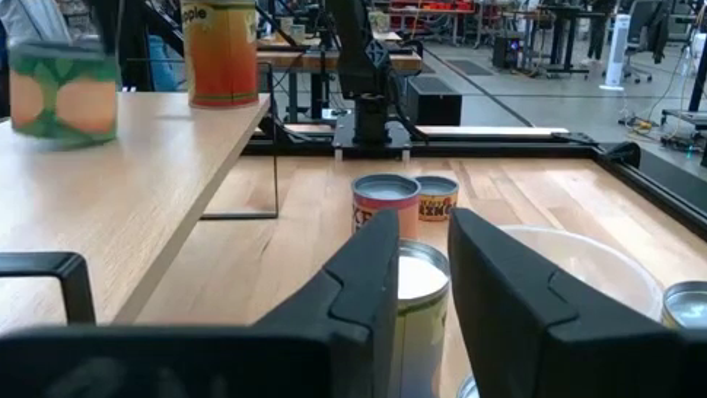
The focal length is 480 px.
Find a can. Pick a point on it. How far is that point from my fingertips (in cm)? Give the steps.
Where the fingertips would meet: at (428, 239), depth ~ 10.9 cm
Can: at (219, 18), depth ~ 41.7 cm
Forward = object depth - fingertip depth = 41.7 - 10.9 = 30.8 cm
Right of the fingertips ~ -15.4 cm
Down from the fingertips ~ -14.2 cm
Distance = sqrt(forward**2 + right**2 + down**2) = sqrt(30.8**2 + (-15.4)**2 + (-14.2)**2) = 37.2 cm
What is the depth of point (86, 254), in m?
0.193
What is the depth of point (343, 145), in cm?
75.1
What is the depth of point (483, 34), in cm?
492.5
